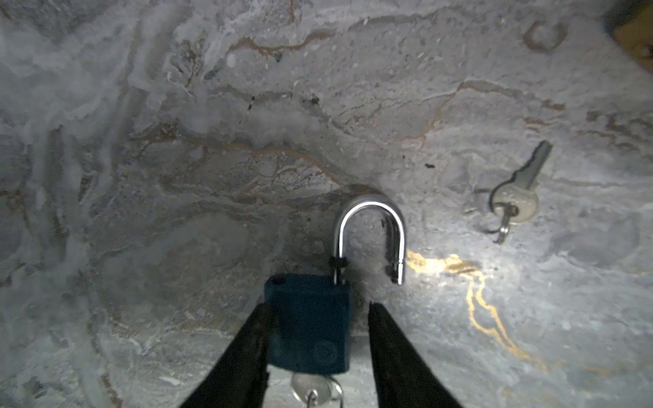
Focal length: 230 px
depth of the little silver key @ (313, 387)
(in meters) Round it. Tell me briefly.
0.11 meters from the camera.

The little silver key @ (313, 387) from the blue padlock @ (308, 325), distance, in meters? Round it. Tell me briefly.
Straight line: 0.04 meters.

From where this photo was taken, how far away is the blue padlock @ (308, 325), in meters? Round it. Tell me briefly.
0.09 meters from the camera.

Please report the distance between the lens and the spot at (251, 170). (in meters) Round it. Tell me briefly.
Estimated at 0.10 meters.

